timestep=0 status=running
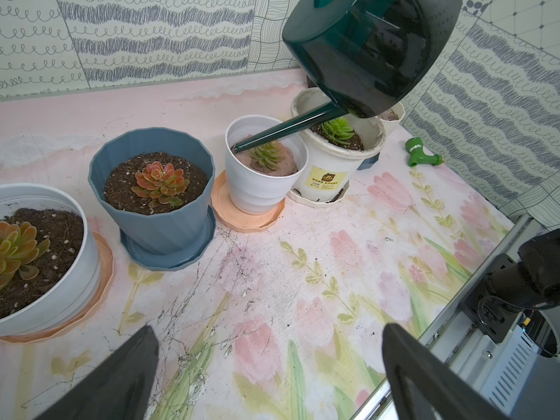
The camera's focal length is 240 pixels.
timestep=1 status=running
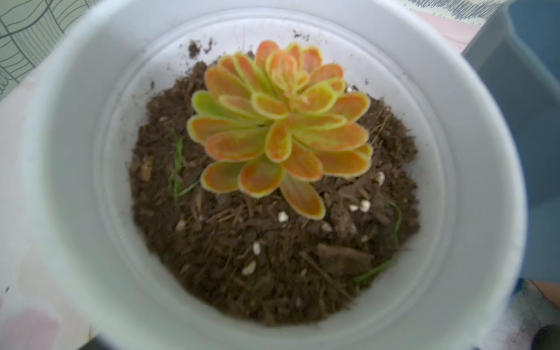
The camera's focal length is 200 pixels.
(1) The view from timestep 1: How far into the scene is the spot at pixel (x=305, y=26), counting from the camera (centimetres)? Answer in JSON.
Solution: {"answer_cm": 10.2}
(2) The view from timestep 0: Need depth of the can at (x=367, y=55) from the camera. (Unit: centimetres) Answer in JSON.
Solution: {"answer_cm": 23.6}
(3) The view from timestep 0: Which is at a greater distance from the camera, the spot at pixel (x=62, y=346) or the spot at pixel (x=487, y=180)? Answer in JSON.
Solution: {"answer": "spot at pixel (x=487, y=180)"}
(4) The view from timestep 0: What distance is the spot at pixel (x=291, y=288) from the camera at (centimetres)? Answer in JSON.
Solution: {"answer_cm": 37.0}
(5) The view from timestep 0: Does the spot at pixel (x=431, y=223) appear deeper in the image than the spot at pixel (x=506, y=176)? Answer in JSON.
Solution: {"answer": false}
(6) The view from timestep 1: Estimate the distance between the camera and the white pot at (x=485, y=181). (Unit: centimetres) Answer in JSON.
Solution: {"answer_cm": 6.1}
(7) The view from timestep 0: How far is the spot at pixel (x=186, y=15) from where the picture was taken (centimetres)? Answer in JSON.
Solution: {"answer_cm": 52.0}
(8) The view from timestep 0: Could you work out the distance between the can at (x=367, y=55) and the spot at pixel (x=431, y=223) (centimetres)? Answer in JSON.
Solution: {"answer_cm": 41.5}
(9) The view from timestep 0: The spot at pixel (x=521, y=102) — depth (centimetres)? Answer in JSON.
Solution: {"answer_cm": 57.5}
